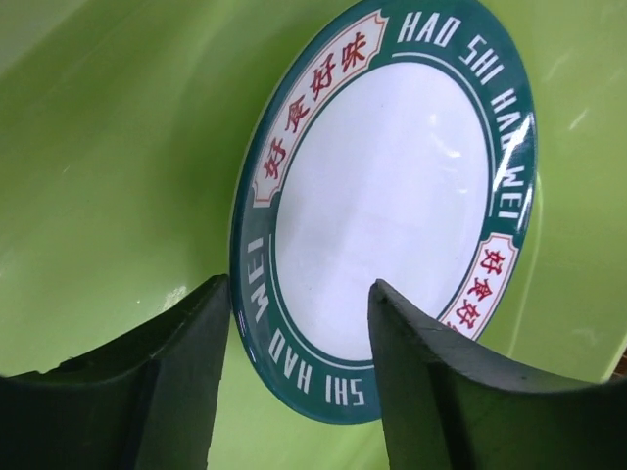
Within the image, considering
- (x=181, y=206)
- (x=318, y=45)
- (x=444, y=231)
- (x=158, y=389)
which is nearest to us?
(x=158, y=389)

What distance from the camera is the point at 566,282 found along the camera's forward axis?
0.261 metres

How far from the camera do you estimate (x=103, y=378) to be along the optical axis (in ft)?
0.208

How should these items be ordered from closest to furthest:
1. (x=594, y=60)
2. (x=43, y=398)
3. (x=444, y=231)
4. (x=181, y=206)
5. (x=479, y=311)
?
1. (x=43, y=398)
2. (x=181, y=206)
3. (x=594, y=60)
4. (x=444, y=231)
5. (x=479, y=311)

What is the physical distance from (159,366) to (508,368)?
62 millimetres

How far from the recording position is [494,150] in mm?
231

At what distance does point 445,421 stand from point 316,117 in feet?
0.390

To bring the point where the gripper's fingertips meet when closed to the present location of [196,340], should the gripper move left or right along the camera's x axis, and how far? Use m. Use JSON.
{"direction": "left", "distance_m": 0.022}

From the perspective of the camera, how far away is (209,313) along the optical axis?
11.6cm

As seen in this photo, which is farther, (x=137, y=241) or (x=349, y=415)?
(x=349, y=415)

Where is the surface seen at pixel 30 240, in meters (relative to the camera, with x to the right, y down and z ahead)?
(-0.094, 0.002, 0.135)

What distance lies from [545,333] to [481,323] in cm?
3.8

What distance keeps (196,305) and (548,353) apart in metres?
0.223

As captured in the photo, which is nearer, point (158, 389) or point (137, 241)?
point (158, 389)

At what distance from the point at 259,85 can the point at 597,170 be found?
0.191 m

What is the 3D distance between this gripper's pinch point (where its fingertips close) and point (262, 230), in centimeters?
2.4

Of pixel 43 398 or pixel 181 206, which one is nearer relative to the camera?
pixel 43 398

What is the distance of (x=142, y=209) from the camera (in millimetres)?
154

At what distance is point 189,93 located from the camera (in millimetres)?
154

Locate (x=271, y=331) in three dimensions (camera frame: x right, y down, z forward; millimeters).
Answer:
(-17, 38, 168)

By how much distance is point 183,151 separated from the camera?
0.518 feet

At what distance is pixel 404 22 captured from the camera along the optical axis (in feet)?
0.536

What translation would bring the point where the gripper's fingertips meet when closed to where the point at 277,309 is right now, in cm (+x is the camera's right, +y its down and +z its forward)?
(-0.8, 1.1, 2.2)

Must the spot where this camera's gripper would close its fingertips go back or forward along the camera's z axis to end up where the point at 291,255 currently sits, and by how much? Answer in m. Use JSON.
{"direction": "forward", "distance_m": 0.027}

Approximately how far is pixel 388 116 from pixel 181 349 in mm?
138

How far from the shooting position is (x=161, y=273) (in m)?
0.163

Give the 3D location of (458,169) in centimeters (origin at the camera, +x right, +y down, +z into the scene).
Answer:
(7.6, -3.5, 22.7)
